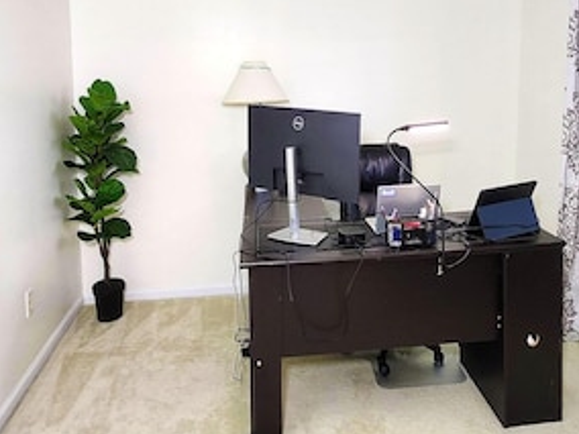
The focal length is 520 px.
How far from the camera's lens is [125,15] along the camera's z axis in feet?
10.8

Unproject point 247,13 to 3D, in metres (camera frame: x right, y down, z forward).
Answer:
(-0.27, -1.37, 3.34)

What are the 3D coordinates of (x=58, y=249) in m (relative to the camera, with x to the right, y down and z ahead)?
(-1.31, 0.15, 3.16)

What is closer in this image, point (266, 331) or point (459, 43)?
point (266, 331)

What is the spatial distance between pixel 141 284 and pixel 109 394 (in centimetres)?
114

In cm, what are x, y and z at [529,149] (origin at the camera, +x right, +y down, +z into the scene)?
(169, -49, 354)

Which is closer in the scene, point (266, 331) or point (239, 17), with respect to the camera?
point (266, 331)

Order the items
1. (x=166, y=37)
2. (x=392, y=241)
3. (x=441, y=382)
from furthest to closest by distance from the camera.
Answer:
(x=166, y=37) > (x=441, y=382) > (x=392, y=241)

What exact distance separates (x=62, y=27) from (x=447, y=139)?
2.66 m

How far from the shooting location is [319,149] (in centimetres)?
217

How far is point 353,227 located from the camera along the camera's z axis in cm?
244

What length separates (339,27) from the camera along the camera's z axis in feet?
11.2

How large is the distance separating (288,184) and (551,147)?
2.02 metres

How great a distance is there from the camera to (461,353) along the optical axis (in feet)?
9.10

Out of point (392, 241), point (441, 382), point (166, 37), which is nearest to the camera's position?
point (392, 241)

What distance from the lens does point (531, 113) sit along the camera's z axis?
3480 mm

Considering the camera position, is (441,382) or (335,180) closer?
(335,180)

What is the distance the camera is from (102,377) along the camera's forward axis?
2825 millimetres

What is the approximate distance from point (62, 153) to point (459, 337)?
2.45m

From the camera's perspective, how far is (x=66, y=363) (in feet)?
9.70

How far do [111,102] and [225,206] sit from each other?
3.45ft

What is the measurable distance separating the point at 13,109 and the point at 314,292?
1.59 metres

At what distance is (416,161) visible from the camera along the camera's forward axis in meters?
3.76
